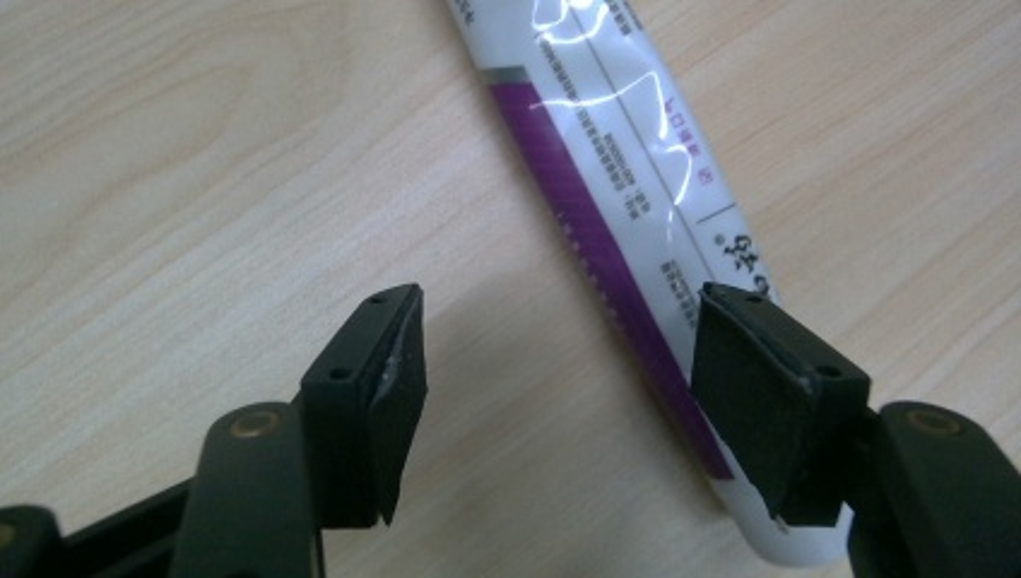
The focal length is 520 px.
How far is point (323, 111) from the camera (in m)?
0.132
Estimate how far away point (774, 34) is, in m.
0.148
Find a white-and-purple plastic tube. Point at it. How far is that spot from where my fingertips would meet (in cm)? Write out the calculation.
Where the fingertips would meet: at (558, 319), depth ≈ 11.2 cm
White-and-purple plastic tube: at (586, 95), depth ≈ 11.7 cm
Ahead = object depth − fingertip depth = 11.7 − 11.2 = 0.5 cm
Right of the fingertips ≈ 0.7 cm
Down from the fingertips ≈ -5.0 cm
Total distance = √(ahead² + right² + down²) = √(0.5² + 0.7² + (-5.0)²) = 5.1 cm
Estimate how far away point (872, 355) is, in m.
0.146
